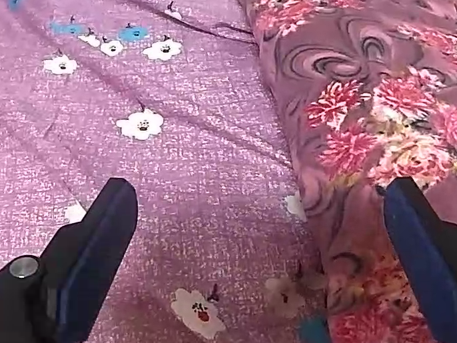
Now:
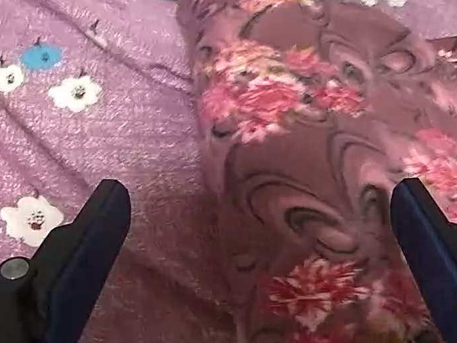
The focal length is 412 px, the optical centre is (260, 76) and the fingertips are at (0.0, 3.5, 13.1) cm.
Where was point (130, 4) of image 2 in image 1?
out of view
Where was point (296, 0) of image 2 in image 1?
out of view
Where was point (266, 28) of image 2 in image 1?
out of view
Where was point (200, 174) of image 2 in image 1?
[261, 83]
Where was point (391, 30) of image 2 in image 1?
out of view
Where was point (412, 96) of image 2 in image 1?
[409, 8]
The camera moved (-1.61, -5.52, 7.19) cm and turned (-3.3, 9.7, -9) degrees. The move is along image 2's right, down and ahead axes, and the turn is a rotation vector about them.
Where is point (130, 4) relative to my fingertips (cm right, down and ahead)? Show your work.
In image 1: out of view, so can't triangulate
Estimated depth ≈ 22.3 cm
Right of the camera ≈ -7.4 cm
Down from the camera ≈ -4.1 cm
From the fingertips = (right, down, depth) - fingertips = (-7.4, -4.1, 22.3) - (0.0, 3.5, 13.1) = (-7.4, -7.6, 9.2) cm
Would closing now pinch that exact spot? no
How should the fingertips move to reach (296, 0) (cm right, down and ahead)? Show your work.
In image 1: out of view, so can't triangulate
Estimated depth ≈ 19.0 cm
Right of the camera = (x - centre x) · depth / focal length = (296 - 260) · 19.0 / 412 = 1.7 cm
Down from the camera = (y - centre y) · depth / focal length = (0 - 76) · 19.0 / 412 = -3.5 cm
From the fingertips = (right, down, depth) - fingertips = (1.7, -3.5, 19.0) - (0.0, 3.5, 13.1) = (1.7, -7.0, 5.9) cm
Would closing now pinch that exact spot? no
